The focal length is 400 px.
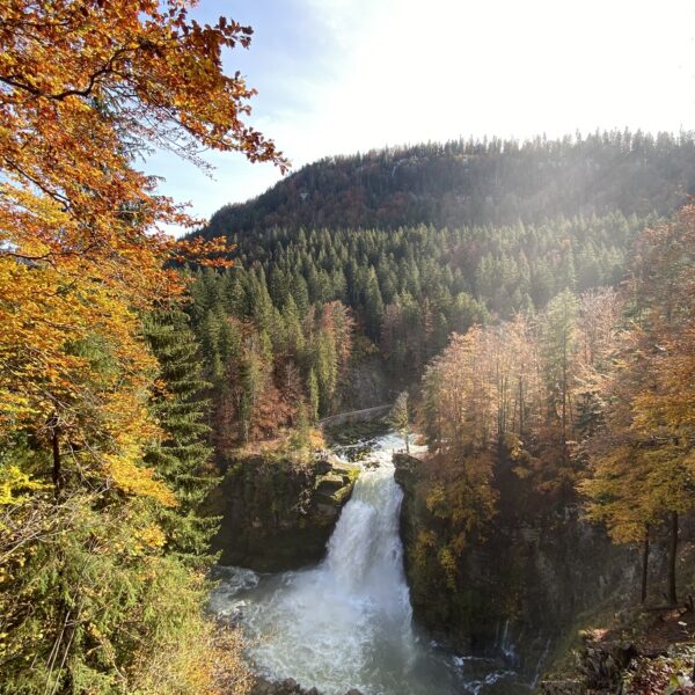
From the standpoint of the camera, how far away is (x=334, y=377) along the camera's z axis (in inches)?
2152

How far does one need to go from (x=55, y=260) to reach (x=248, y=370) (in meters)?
34.6

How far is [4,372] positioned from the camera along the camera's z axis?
7.03 meters

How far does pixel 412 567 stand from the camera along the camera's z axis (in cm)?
2795

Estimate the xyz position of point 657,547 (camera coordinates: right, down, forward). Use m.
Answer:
(14.69, 9.47, 18.73)

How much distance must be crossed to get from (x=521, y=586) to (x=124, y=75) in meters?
28.9

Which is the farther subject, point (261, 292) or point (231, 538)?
point (261, 292)

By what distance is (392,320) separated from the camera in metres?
69.2

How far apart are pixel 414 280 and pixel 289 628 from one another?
207 feet

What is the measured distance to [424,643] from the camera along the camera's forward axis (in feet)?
81.6

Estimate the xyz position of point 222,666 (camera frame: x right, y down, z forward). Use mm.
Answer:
(-5471, 14020, 17359)

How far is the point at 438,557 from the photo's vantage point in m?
26.0

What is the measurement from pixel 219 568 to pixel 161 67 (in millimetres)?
38682

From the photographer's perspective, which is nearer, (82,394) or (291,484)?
(82,394)

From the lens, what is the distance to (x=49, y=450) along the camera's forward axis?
948cm

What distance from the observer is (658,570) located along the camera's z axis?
1806cm

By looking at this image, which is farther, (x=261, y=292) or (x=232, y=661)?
(x=261, y=292)

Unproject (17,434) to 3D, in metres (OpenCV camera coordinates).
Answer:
(-7.56, 2.01, 9.06)

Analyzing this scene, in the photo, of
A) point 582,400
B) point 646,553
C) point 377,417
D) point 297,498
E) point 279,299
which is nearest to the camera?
point 646,553

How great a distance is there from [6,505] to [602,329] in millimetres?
35467

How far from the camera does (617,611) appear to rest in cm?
1788

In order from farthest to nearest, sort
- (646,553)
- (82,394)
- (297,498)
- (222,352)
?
(222,352) > (297,498) > (646,553) > (82,394)

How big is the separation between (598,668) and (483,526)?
1395cm
